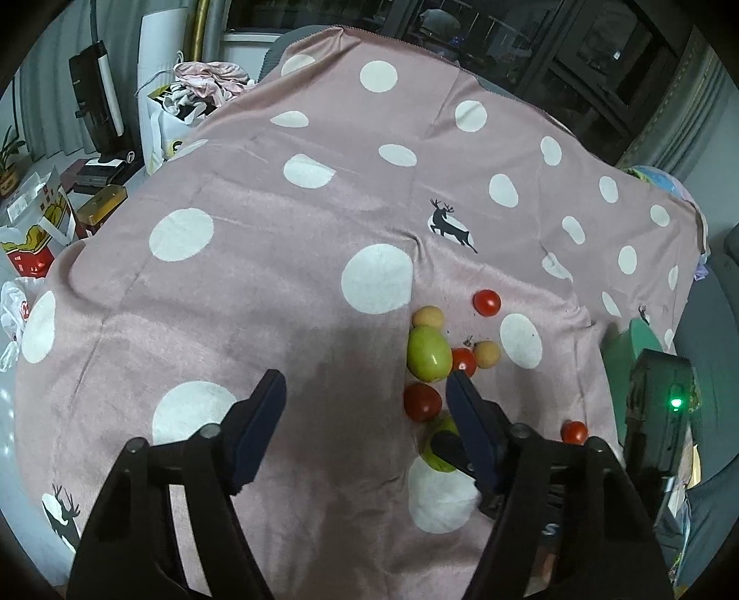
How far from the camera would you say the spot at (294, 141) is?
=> 14.2 inches
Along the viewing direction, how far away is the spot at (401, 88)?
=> 16.2 inches
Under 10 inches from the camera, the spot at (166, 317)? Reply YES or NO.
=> YES
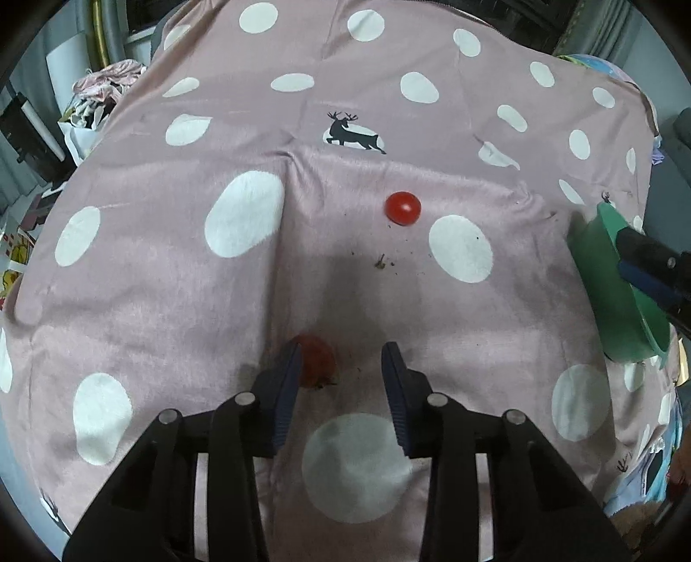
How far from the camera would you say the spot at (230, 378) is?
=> 4.7 inches
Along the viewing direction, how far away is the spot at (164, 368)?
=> 5.2 inches
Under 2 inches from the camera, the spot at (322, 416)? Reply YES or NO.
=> NO
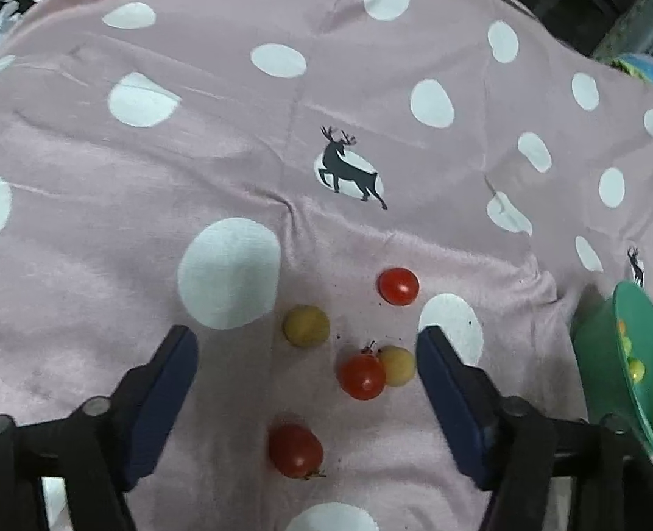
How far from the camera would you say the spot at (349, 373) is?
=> 8.5 inches
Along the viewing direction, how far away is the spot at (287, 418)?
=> 7.9 inches
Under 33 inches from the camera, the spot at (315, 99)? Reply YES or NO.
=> YES
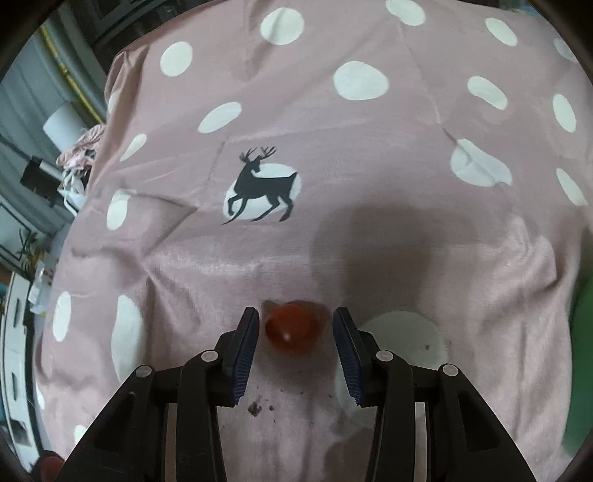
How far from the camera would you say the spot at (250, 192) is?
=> 7.4 inches
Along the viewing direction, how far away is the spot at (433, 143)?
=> 6.6 inches
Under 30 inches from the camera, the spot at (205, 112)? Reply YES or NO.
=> YES
